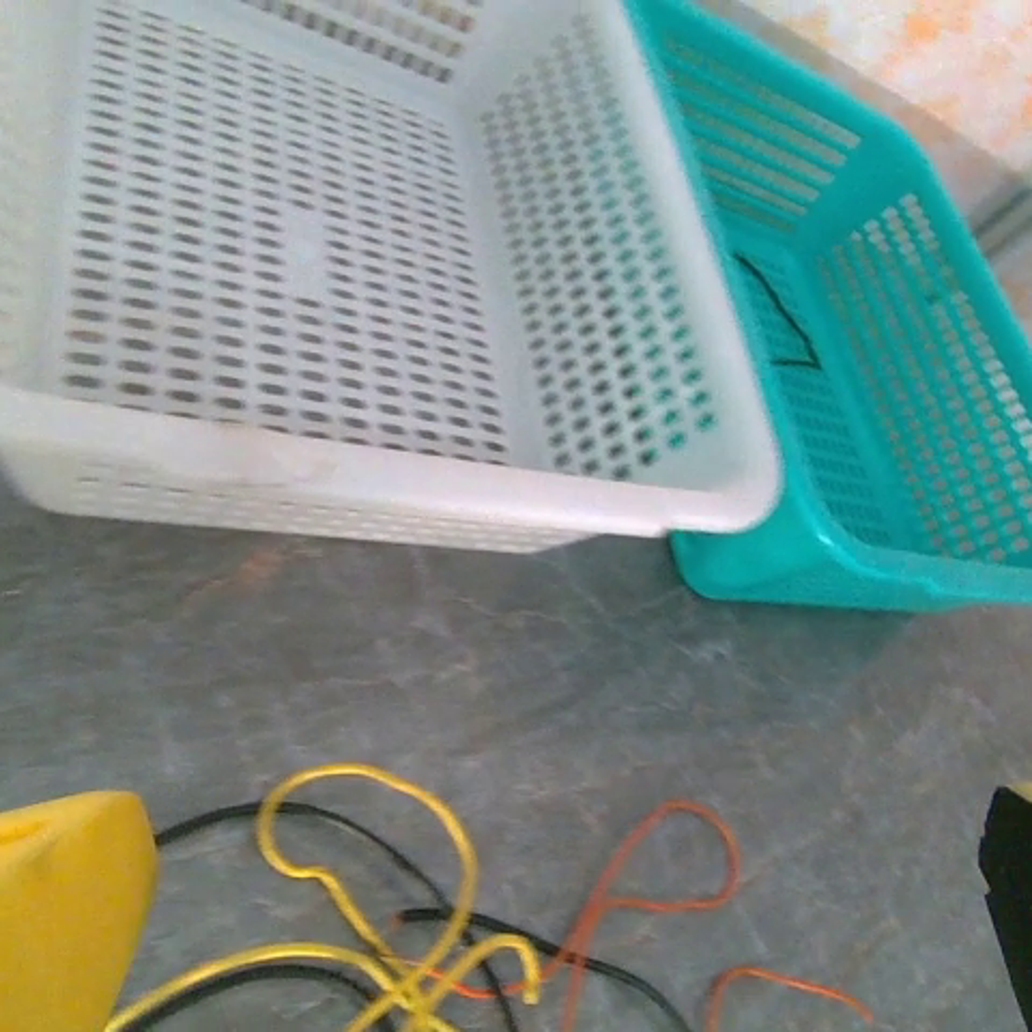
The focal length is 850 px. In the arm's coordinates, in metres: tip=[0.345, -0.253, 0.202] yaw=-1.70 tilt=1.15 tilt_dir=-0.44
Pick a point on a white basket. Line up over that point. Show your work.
White basket: pixel (312, 267)
Going straight down, the gripper lands at: (178, 980)
Gap right in the image ~ -0.011 m (measured in the arm's xy plane; from this camera angle, the point appears right of the landing spot)
Gap up in the image ~ 0.266 m
Image right, in the arm's axes = (cos(yaw), sin(yaw)) = (cos(-1.70), sin(-1.70)) = (-0.129, -0.992)
Image up, in the arm's axes = (-sin(yaw), cos(yaw)) = (0.992, -0.129)
Move = gap right * image right + gap up * image up = -0.011 * (-0.129, -0.992) + 0.266 * (0.992, -0.129) = (0.265, -0.023) m
Goal = tip + move = (0.345, -0.253) + (0.265, -0.023) = (0.610, -0.276) m
Length of the move = sqrt(0.265**2 + (-0.023)**2) = 0.266 m
Lined up to begin with (within 0.02 m)? 0.266 >= 0.02, so no
